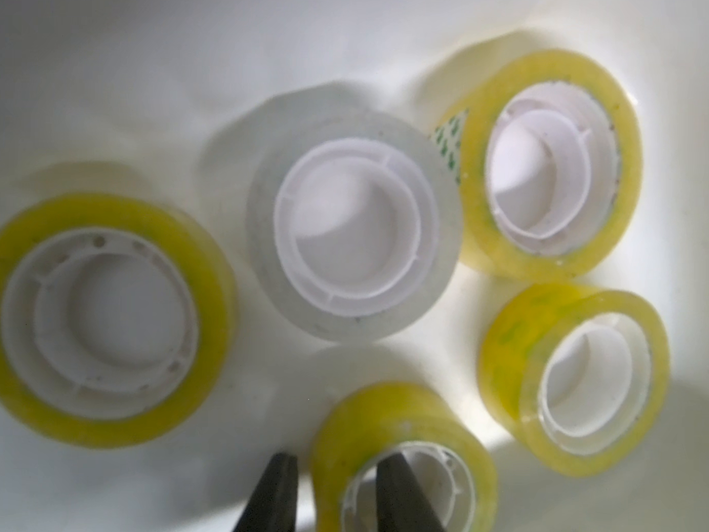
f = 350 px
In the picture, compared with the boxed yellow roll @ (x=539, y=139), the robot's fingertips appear lower.
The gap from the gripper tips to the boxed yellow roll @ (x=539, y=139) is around 0.10 m.
